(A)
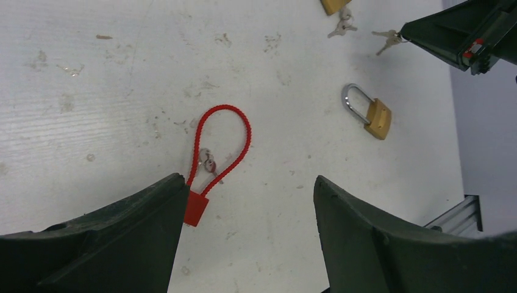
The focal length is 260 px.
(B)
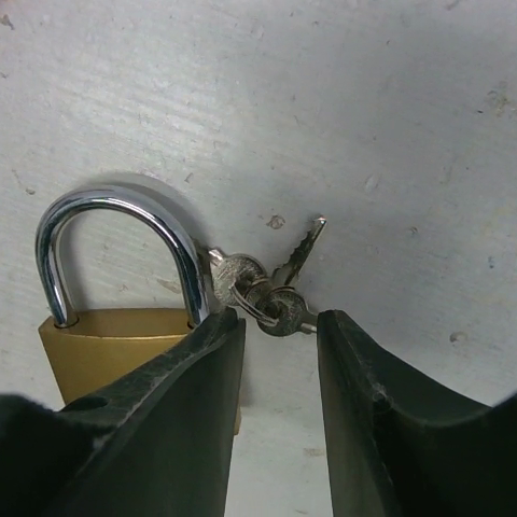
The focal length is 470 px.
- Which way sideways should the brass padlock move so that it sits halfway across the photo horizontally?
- right
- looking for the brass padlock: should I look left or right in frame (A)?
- right
